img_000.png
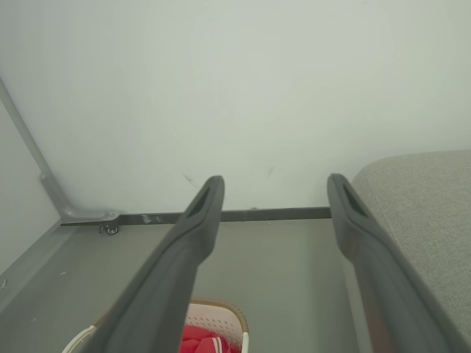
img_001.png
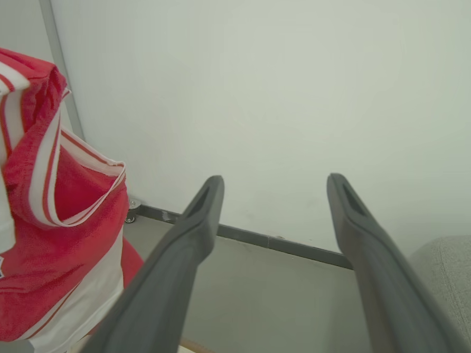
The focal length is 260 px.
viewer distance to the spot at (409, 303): 55 millimeters
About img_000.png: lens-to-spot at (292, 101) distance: 705 millimeters
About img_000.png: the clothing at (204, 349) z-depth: 476 millimeters
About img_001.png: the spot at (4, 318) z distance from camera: 217 millimeters
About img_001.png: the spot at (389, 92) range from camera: 524 millimeters
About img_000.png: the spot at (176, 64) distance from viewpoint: 722 millimeters
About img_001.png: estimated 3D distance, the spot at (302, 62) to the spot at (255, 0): 157 millimeters
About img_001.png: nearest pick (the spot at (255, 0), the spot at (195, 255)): the spot at (195, 255)
